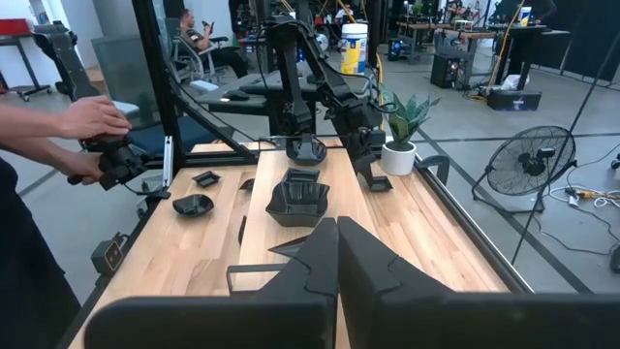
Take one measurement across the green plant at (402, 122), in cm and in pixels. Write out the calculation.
Actual size ≈ 14.2 cm
Opposite edges: (396, 150), (408, 101)
Size in pixels = sqrt((408 - 396)^2 + (150 - 101)^2) = 50 px
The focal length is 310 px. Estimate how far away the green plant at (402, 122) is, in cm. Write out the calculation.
Distance from the camera = focal length * actual size / size in pixels = 310 * 14.2 / 50 = 88.0 cm
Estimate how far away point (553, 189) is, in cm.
242.1
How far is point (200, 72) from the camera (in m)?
4.519
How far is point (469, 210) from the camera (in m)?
2.163
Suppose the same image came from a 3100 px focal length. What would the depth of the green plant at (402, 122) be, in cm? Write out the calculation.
Distance from the camera = focal length * actual size / size in pixels = 3100 * 14.2 / 50 = 880.4 cm
